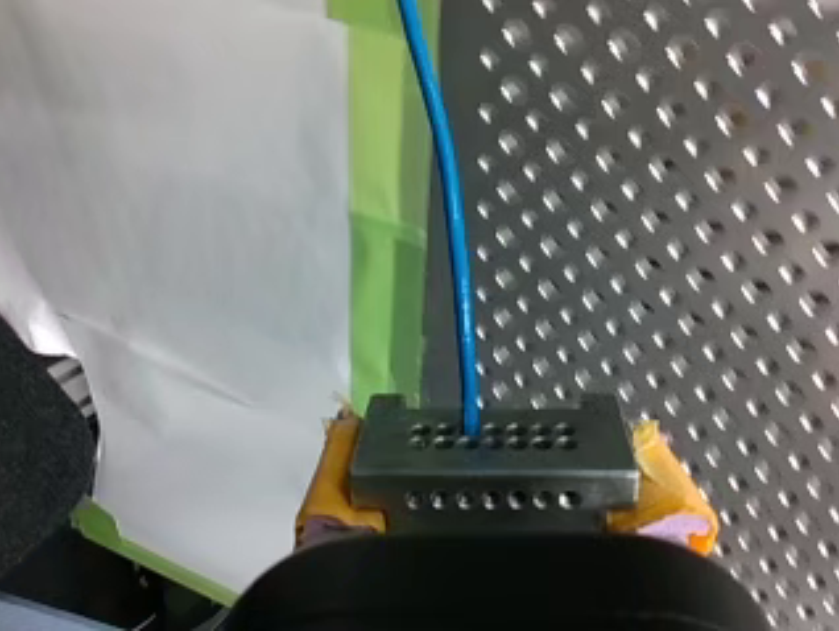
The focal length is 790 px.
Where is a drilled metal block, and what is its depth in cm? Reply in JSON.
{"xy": [526, 479], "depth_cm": 11.2}
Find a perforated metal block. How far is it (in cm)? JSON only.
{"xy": [747, 159], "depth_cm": 26.9}
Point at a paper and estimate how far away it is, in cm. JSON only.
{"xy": [130, 120], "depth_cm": 41.2}
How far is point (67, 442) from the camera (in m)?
0.595
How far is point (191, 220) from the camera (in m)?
0.432
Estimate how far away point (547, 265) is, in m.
0.326
